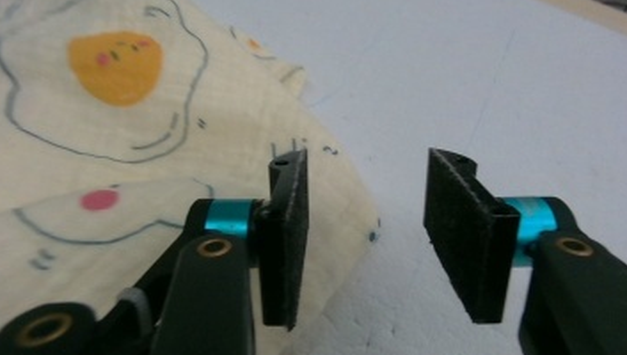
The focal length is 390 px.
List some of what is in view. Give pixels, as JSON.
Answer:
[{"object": "cloth", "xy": [119, 70]}]

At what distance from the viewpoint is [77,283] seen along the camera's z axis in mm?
121

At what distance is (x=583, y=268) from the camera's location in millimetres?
60

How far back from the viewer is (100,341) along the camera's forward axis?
2.27 inches

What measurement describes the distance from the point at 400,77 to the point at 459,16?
0.077 metres

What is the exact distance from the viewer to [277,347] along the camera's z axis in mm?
130

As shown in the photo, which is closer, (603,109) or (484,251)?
(484,251)

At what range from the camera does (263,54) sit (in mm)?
206

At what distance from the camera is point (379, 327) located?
0.448 feet

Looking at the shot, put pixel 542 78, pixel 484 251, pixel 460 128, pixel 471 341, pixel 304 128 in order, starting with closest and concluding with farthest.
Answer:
pixel 484 251 < pixel 471 341 < pixel 304 128 < pixel 460 128 < pixel 542 78

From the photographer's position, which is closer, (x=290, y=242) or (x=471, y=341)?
(x=290, y=242)

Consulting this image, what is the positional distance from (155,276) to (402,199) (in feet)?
0.380

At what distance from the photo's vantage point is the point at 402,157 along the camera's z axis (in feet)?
0.584

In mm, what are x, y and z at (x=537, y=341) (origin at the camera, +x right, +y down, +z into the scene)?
(40, 29, 68)

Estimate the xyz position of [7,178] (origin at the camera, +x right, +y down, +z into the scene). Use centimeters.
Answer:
(-11.7, 0.0, 15.1)

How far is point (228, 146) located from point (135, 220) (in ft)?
0.160

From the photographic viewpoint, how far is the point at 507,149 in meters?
0.186

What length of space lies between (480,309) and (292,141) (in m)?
0.111
